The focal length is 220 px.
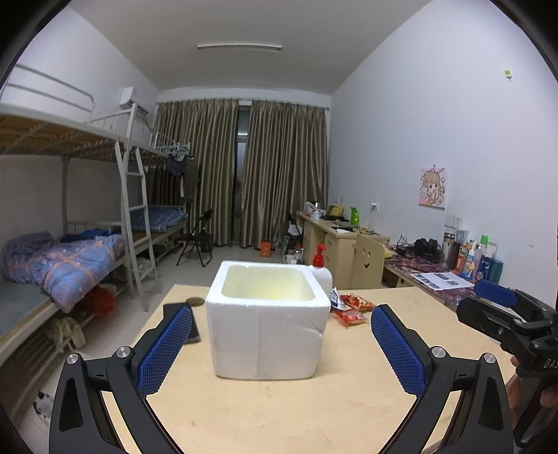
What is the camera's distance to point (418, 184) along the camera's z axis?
1409mm

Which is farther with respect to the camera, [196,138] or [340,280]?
[196,138]

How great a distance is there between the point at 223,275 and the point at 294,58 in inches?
128.42

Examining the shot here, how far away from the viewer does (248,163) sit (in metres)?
3.402

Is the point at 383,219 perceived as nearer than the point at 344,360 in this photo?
No

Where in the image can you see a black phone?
(193, 332)

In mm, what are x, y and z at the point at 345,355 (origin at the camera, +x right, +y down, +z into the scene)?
(130, 225, 377)

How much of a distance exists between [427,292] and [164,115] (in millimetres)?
4349

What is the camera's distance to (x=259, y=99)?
10.387 ft

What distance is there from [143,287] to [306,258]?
79.55 inches

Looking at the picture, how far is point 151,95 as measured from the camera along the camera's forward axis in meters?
2.631

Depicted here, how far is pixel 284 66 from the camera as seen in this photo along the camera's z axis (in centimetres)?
243.5

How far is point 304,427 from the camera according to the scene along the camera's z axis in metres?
0.216

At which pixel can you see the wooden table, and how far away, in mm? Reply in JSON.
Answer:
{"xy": [279, 412], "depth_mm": 243}

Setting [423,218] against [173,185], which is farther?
[173,185]

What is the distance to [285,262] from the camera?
288.2 cm

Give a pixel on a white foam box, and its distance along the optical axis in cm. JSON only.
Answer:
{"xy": [268, 323], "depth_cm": 27.6}

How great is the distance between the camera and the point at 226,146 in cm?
330.1

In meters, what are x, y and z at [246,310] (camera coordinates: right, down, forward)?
(-0.044, 0.086, 0.268)

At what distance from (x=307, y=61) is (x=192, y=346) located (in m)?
3.435
